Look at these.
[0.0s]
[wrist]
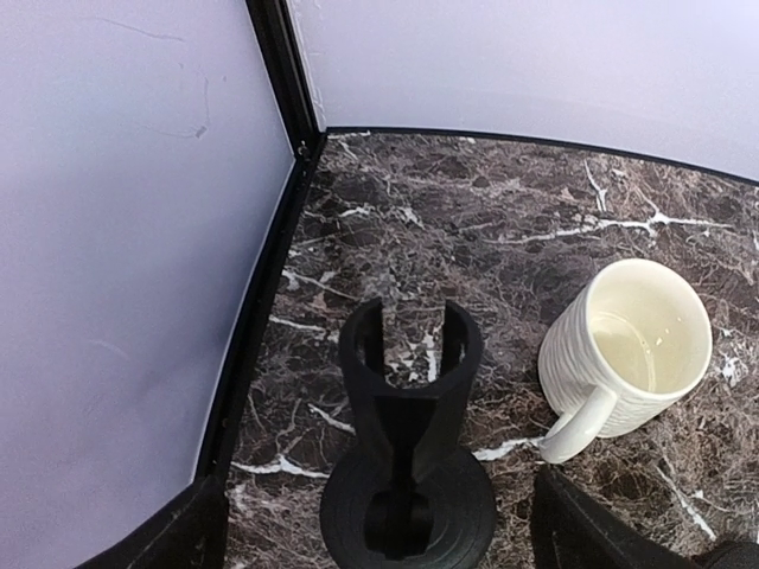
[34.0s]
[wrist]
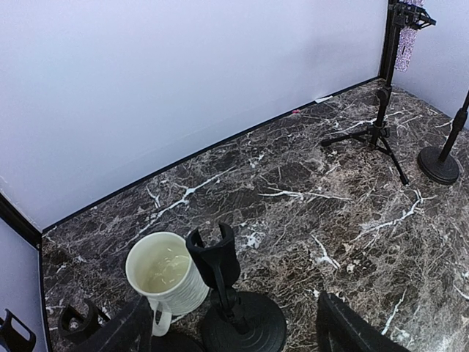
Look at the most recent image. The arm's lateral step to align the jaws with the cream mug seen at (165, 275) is 101 mm left.
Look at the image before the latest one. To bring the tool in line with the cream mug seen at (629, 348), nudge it right.
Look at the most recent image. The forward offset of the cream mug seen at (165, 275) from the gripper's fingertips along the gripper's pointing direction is 203 mm.
